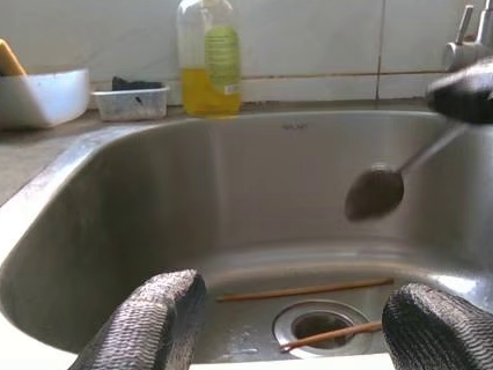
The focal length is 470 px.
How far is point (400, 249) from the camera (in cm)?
59.7
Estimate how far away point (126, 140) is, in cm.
46.6
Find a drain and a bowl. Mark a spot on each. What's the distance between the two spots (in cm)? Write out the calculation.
Drain: at (308, 318), depth ≈ 53.4 cm
Bowl: at (37, 101), depth ≈ 47.1 cm
Difference across the image ≈ 35.9 cm
Depth difference = 53.4 − 47.1 = 6.3 cm
Straight-line distance = √(difference across the image² + depth difference²) = √(35.9² + 6.3²) = 36.4 cm
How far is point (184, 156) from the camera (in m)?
0.53
